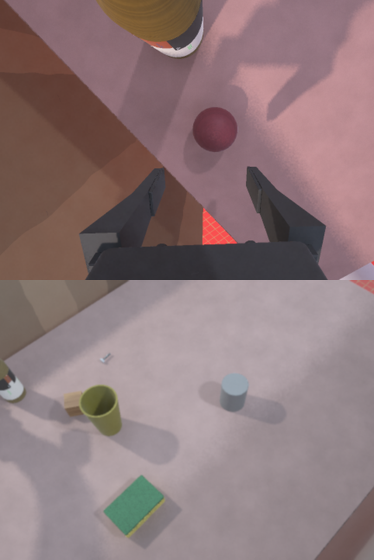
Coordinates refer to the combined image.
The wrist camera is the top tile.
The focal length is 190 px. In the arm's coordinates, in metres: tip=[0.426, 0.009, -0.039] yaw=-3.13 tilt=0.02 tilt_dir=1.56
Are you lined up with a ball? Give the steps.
Ball: pixel (215, 129)
Where the gripper would land: (205, 149)
Offset right in the image ≈ 0.008 m
Offset up in the image ≈ 0.033 m
Image right, in the arm's axes = (cos(yaw), sin(yaw)) = (cos(-3.13), sin(-3.13)) = (-1.000, -0.012)
Image up, in the arm's axes = (-sin(yaw), cos(yaw)) = (0.012, -1.000)
Move = offset right × image right + offset up × image up = 0.008 × (-1.000, -0.012) + 0.033 × (0.012, -1.000) = (-0.008, -0.033) m
Target = tip + move = (0.426, 0.009) + (-0.008, -0.033) = (0.418, -0.024) m
Distance to move = √((-0.008)² + (-0.033)²) = 0.034 m
Lined up (within 0.02 m)? 0.034 ≥ 0.02, so no
